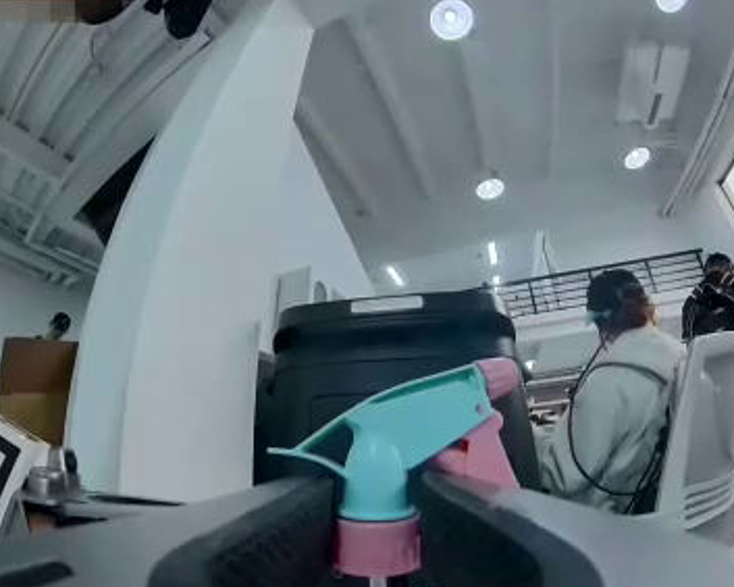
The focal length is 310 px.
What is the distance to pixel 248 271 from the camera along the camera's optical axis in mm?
588

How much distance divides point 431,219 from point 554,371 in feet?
12.517

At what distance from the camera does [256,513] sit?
63 mm

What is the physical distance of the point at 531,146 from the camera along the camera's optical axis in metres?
4.549

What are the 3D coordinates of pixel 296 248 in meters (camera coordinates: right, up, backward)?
(-0.570, 0.365, -2.511)

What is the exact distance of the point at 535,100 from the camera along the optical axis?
3847 mm

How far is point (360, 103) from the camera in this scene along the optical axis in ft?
14.132

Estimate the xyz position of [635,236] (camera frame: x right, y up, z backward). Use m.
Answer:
(4.789, 1.136, -4.584)

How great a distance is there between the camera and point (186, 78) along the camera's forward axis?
1298mm

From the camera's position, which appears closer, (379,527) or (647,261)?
(379,527)

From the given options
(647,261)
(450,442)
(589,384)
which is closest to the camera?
(450,442)

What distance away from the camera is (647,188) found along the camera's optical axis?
14.666ft

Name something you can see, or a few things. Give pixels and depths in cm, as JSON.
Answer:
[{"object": "pink collar", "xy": [379, 540], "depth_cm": 8.2}]

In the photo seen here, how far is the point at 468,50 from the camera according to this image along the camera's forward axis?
11.202 ft

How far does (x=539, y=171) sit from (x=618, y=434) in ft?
18.398

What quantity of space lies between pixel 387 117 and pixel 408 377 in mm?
4888

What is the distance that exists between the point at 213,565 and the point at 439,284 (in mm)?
6360
